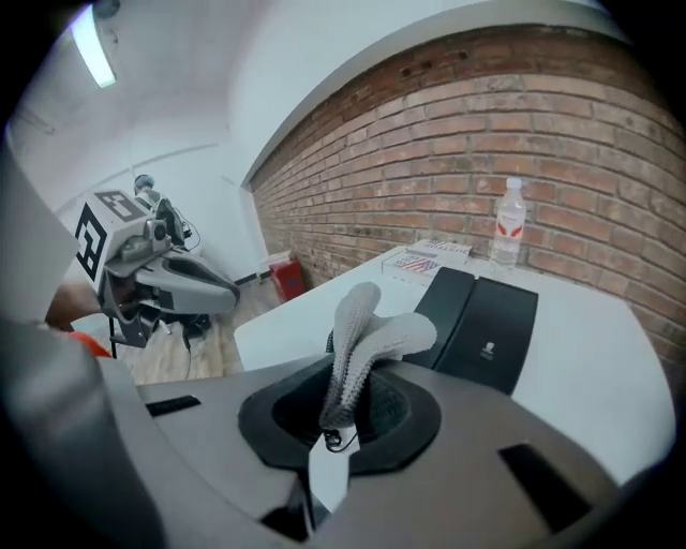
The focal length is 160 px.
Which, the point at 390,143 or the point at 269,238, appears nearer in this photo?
the point at 390,143

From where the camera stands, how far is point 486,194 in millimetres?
335

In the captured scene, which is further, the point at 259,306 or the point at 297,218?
the point at 259,306

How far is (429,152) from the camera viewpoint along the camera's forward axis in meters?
0.402

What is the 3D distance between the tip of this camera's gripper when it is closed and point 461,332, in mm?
120

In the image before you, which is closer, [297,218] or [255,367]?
[255,367]

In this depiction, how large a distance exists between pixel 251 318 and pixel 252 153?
1625 mm

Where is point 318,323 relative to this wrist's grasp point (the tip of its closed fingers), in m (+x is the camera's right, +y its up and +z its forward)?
(-0.038, -0.036, 0.174)

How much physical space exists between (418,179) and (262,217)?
2.107 metres

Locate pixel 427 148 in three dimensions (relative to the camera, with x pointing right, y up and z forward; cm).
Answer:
(26.0, 39.1, 40.0)

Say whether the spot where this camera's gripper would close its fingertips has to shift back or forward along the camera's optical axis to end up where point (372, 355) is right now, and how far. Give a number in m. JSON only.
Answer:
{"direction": "back", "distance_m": 0.027}

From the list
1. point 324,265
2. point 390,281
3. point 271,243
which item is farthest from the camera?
point 271,243

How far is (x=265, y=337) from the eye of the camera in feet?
0.847

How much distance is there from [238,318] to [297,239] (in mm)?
1136

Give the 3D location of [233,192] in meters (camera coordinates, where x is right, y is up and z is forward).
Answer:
(-1.639, 1.197, 1.975)

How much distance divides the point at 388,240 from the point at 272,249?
6.159ft

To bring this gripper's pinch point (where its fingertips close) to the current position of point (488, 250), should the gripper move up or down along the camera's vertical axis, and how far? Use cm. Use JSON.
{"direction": "up", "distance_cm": 12.1}

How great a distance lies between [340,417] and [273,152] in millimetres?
1658

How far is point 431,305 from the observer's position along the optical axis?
0.539 ft

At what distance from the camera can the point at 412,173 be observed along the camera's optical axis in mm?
472

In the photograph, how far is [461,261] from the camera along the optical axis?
0.340 meters

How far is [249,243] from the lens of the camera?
2315 mm

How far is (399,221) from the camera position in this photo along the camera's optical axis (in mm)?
586

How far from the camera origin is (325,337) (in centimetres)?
24.8

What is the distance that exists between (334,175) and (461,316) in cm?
82.6

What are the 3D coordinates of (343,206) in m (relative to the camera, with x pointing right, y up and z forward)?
(-0.003, 0.339, 0.783)

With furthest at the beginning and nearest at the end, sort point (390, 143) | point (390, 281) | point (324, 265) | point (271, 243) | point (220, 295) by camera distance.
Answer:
point (271, 243) > point (324, 265) > point (390, 143) > point (390, 281) > point (220, 295)
